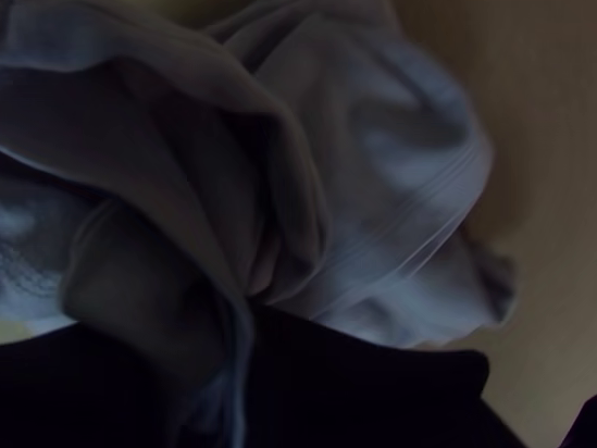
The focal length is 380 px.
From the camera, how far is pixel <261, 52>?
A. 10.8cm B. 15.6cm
B
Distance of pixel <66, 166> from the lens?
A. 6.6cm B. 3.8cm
A
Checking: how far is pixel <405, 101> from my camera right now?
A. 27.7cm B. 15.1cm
B
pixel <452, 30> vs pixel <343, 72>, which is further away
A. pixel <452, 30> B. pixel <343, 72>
A
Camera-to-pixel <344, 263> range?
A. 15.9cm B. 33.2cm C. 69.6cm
A
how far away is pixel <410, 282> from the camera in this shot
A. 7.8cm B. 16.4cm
B
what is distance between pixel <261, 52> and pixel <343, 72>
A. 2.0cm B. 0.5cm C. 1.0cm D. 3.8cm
D
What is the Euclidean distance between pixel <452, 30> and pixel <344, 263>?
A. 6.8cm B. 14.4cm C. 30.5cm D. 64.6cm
B
